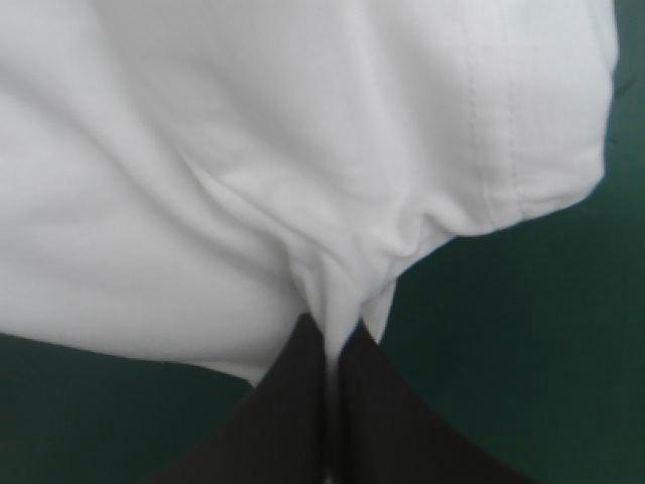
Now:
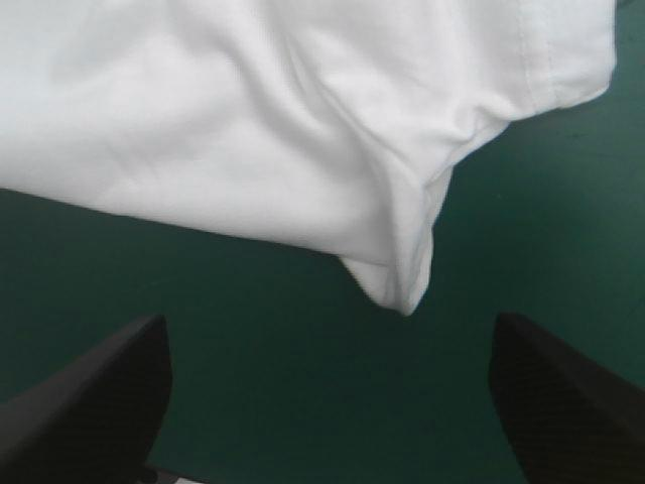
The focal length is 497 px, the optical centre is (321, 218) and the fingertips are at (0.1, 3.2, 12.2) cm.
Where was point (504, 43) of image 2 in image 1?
[456, 147]
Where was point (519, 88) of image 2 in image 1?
[473, 200]
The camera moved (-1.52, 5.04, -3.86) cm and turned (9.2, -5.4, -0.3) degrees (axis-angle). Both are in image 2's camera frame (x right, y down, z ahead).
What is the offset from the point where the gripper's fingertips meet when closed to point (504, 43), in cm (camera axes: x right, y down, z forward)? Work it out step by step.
In image 1: (456, 147)
Lens distortion: small
Corrected for the turn = (456, 147) rotated by (-9.2, 5.4, 0.3) degrees = (506, 227)
Disparity in y = 227 − 43 = 184 px
Pixels from centre = 227 − 218 = 9 px
Depth = (focal length × move down − pixels from centre × move ahead) ÷ disparity = (497 × 5.04 − 9 × (-3.86)) ÷ 184 = (2504.88 − (-34.74)) ÷ 184 = 2539.62 ÷ 184 = 13.8 cm
Right of the camera = (x − centre x) × depth ÷ focal length = (504 − 321) × 13.8 ÷ 497 = 5.1 cm
Down from the camera = (y − centre y) × depth ÷ focal length = (43 − 218) × 13.8 ÷ 497 = -4.9 cm
From the fingertips = (right, down, depth) − fingertips = (5.1, -4.9, 13.8) − (0.1, 3.2, 12.2) = (5.0, -8.1, 1.6) cm
Between the fingers? no
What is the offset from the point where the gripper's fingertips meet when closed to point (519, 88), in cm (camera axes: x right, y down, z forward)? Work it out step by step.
In image 1: (473, 200)
Lens distortion: small
Corrected for the turn = (473, 200) rotated by (-9.2, 5.4, 0.3) degrees = (527, 282)
Disparity in y = 282 − 88 = 194 px
Pixels from centre = 282 − 218 = 64 px
Depth = (focal length × move down − pixels from centre × move ahead) ÷ disparity = (497 × 5.04 − 64 × (-3.86)) ÷ 194 = (2504.88 − (-247.04)) ÷ 194 = 2751.92 ÷ 194 = 14.2 cm
Right of the camera = (x − centre x) × depth ÷ focal length = (519 − 321) × 14.2 ÷ 497 = 5.7 cm
Down from the camera = (y − centre y) × depth ÷ focal length = (88 − 218) × 14.2 ÷ 497 = -3.7 cm
From the fingertips = (right, down, depth) − fingertips = (5.7, -3.7, 14.2) − (0.1, 3.2, 12.2) = (5.6, -6.9, 2.0) cm
Between the fingers? no
